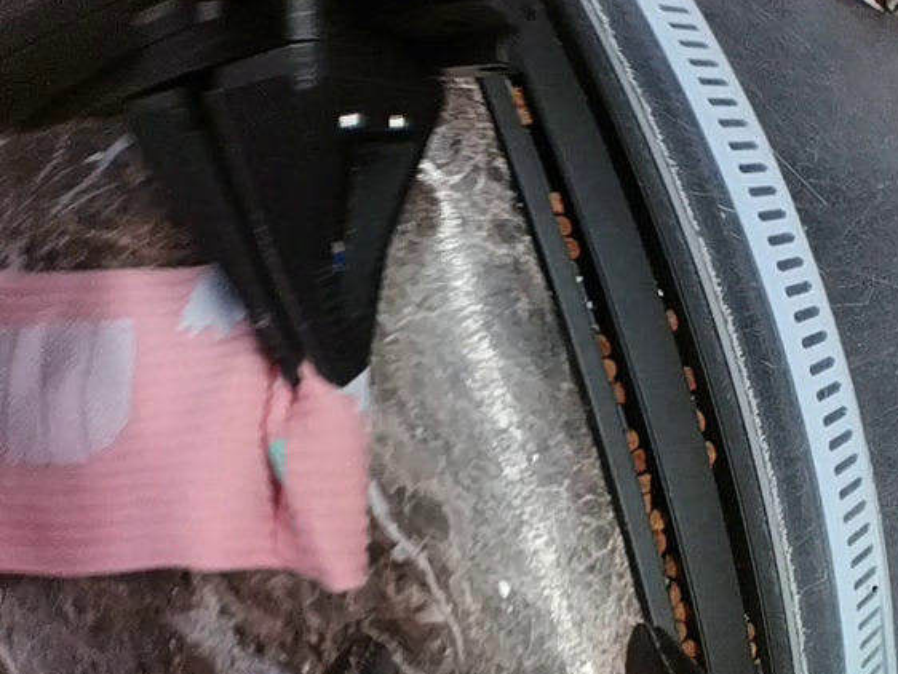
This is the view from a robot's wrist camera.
[request] Sighting down the gripper, is the pink sock near x=144, y=414 within 50 mm of that line?
[reply] No.
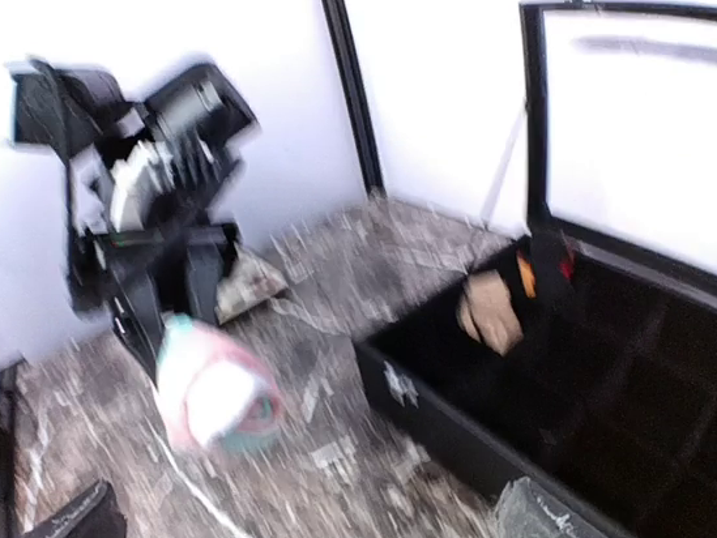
[request] Sighting down the gripper, is the pink sock near x=216, y=389 within 30 mm of that line?
[reply] No.
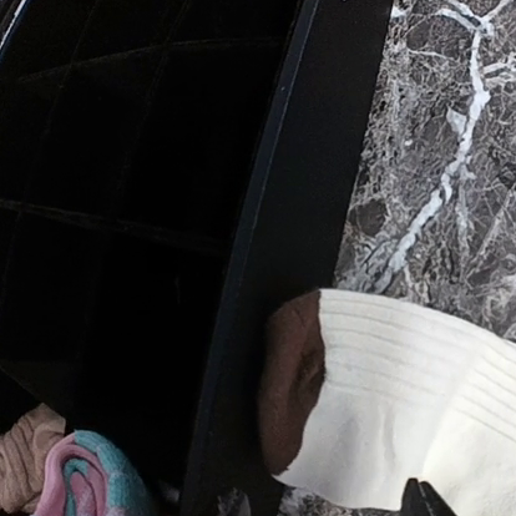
[request] Sighting down the gripper, is the box near x=291, y=226 within 20 mm of that line?
[reply] No.
